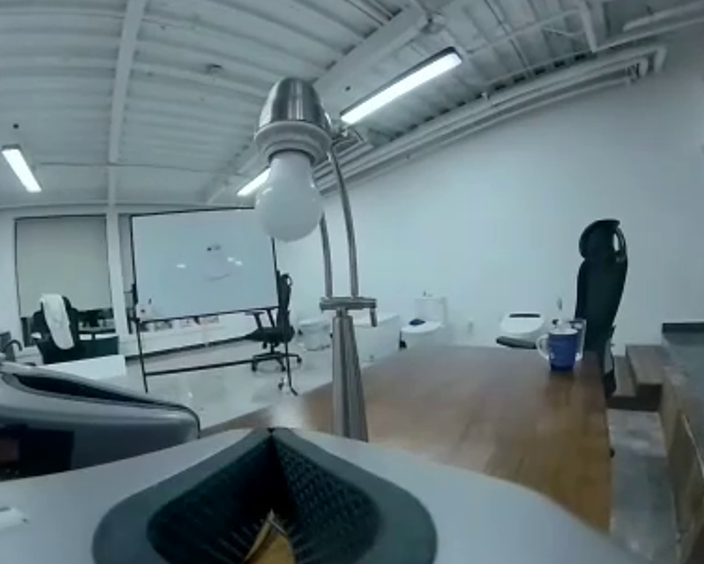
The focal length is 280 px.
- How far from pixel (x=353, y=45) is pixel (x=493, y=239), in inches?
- 89.1 in
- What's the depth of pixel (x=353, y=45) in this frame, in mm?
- 1945 mm
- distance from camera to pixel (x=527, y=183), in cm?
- 269.1 cm
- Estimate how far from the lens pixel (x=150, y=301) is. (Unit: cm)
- 172.2 cm
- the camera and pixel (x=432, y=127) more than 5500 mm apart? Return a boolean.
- false
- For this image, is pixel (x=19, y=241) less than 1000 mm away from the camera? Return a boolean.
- false
